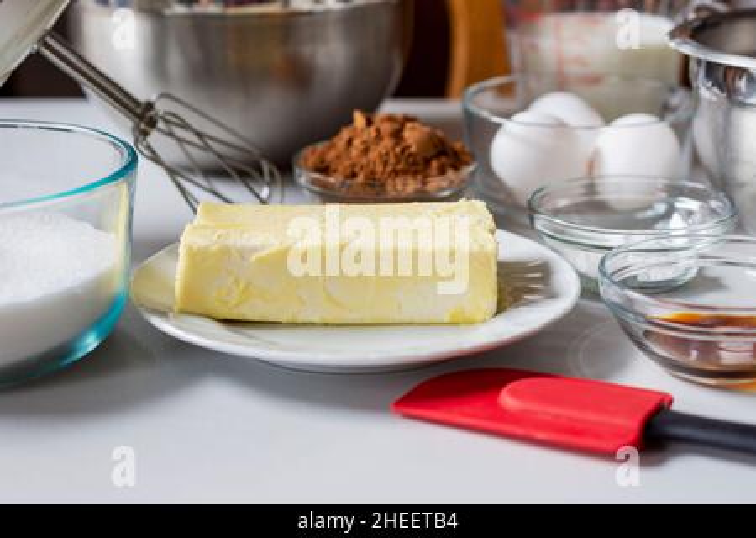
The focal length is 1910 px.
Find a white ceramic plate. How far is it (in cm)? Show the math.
Pixel: (373, 345)
Opposite edges: (158, 328), (575, 301)
Size in the image = √((575 − 158)² + (328 − 301)²) = 418 px
True size ≈ 17.0 cm
Depth = focal length × true size ÷ size in the image = 1910 × 17.0 ÷ 418 = 77.7 cm
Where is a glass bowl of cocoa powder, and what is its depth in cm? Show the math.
Pixel: (385, 162)
Opposite edges: (294, 163), (472, 162)
Size in the image = √((472 − 294)² + (163 − 162)²) = 178 px
True size ≈ 8.6 cm
Depth = focal length × true size ÷ size in the image = 1910 × 8.6 ÷ 178 = 92.3 cm
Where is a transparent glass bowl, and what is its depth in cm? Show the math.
Pixel: (595, 93)
Opposite edges: (466, 142), (691, 103)
Size in the image = √((691 − 466)² + (142 − 103)²) = 228 px
True size ≈ 12.2 cm
Depth = focal length × true size ÷ size in the image = 1910 × 12.2 ÷ 228 = 102.2 cm
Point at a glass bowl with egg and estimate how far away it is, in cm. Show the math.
Pixel: (573, 131)
Opposite edges: (466, 140), (691, 120)
Size in the image = √((691 − 466)² + (140 − 120)²) = 226 px
True size ≈ 11.2 cm
Depth = focal length × true size ÷ size in the image = 1910 × 11.2 ÷ 226 = 94.7 cm
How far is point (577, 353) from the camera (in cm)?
79.5
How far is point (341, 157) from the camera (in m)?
0.930
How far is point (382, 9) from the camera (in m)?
0.997
